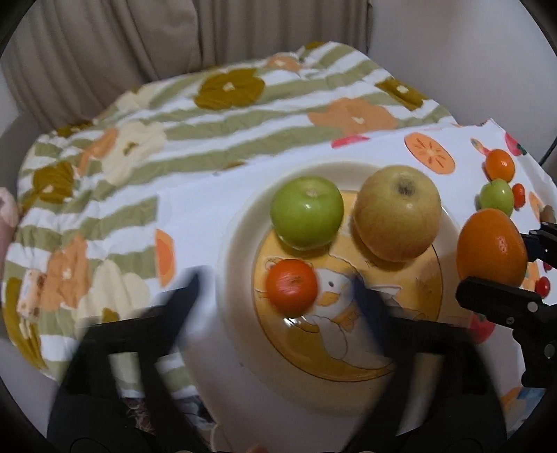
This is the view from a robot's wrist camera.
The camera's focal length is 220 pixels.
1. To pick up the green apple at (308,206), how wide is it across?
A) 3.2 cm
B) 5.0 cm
B
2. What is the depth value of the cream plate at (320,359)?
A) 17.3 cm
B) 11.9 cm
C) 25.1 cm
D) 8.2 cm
B
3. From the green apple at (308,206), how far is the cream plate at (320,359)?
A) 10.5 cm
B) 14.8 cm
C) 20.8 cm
A
